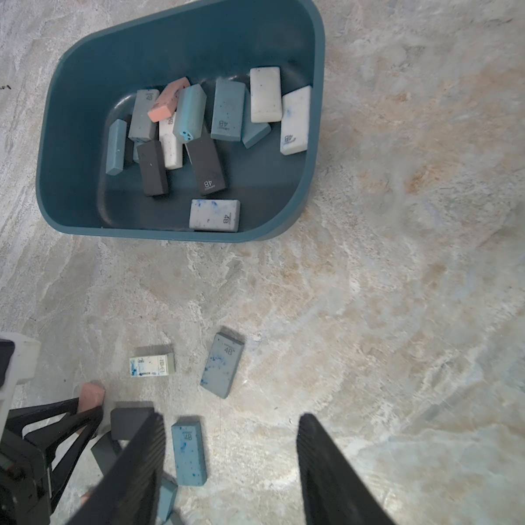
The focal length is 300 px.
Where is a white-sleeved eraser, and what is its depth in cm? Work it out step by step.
Pixel: (265, 77)
Edge pixels: (265, 67), (266, 122)
Size in the image = √((266 − 265)² + (122 − 67)²) = 55 px
Real size ≈ 4.4 cm
Distance from the camera = focal length × real size ÷ size in the image = 300 × 4.4 ÷ 55 = 24.0 cm
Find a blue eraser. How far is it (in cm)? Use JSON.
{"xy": [189, 453], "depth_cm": 24.7}
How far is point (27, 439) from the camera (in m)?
0.220
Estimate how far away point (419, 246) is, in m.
0.206
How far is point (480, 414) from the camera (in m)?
0.186
